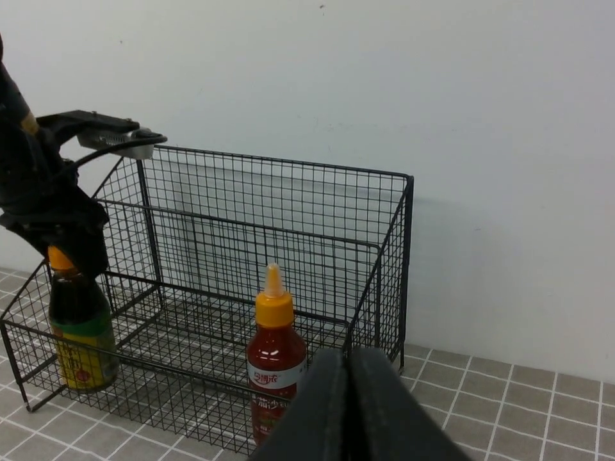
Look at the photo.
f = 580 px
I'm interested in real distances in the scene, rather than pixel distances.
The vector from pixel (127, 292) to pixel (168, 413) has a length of 0.28 m.
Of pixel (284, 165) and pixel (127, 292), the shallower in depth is pixel (284, 165).
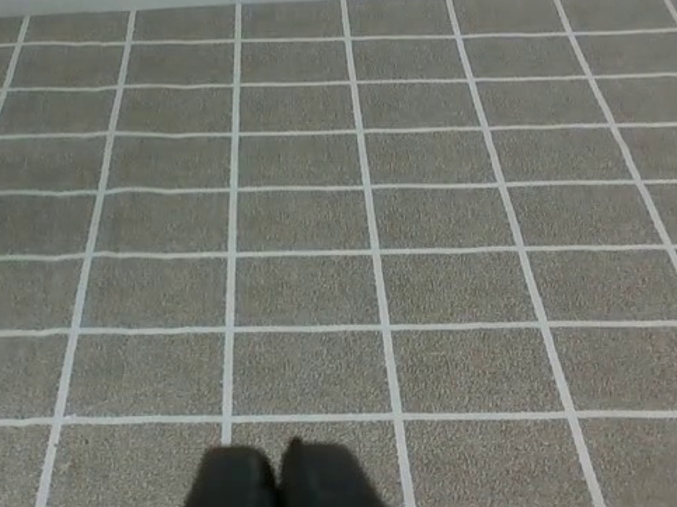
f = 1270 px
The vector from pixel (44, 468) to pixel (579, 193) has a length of 0.22 m.
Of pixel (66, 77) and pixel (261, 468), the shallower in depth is pixel (261, 468).
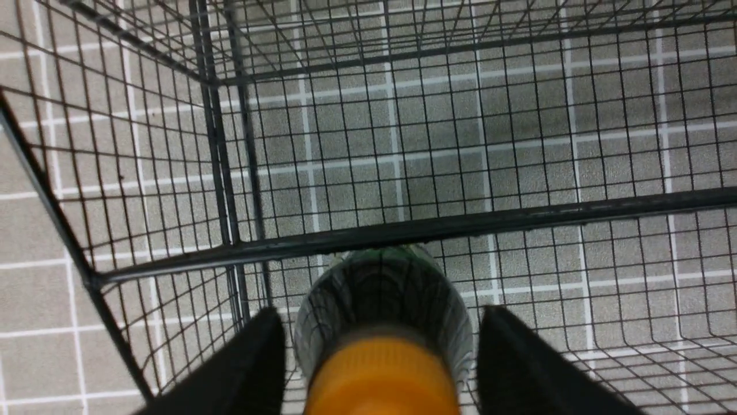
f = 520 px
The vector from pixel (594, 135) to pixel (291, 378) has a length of 0.20 m.
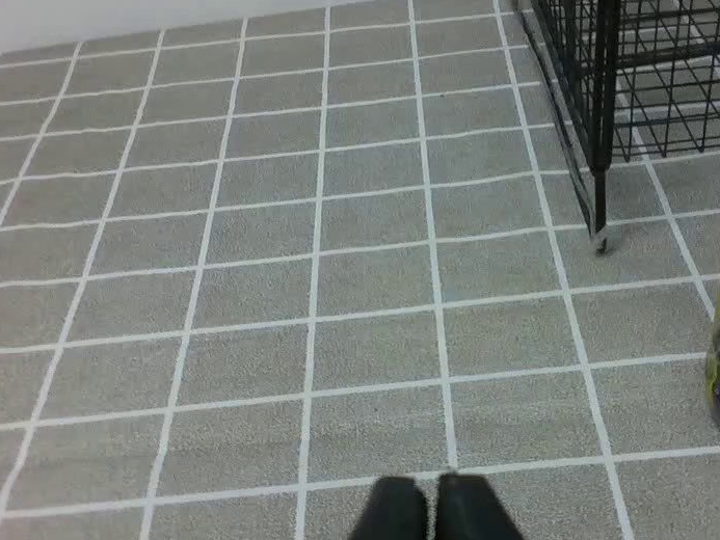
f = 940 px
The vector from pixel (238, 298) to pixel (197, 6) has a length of 0.25 m.
